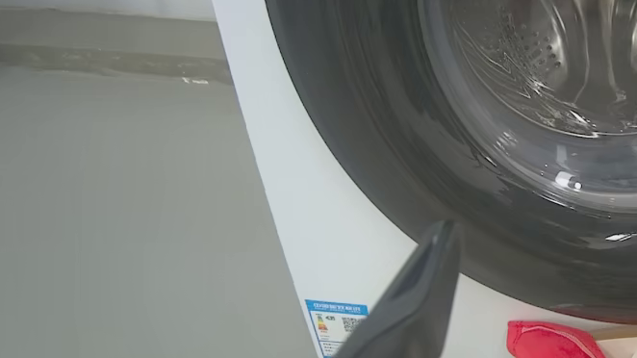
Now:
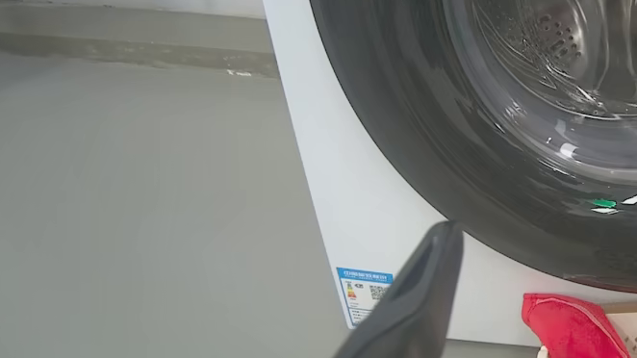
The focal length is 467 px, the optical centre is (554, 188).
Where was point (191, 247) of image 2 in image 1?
[144, 276]
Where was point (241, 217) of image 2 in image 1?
[198, 240]
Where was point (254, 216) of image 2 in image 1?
[213, 239]
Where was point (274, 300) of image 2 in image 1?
[237, 333]
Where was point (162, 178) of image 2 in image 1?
[110, 199]
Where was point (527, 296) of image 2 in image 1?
[512, 324]
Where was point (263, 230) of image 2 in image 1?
[223, 255]
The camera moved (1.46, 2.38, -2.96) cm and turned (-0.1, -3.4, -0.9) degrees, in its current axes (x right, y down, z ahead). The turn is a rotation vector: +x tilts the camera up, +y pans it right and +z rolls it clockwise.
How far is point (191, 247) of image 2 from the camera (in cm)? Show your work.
In image 1: (144, 276)
Lens distortion: too large to triangulate
Depth by eye ≈ 68.4 cm
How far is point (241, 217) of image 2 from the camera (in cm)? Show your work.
In image 1: (198, 240)
Lens distortion: too large to triangulate
Depth by eye ≈ 74.9 cm
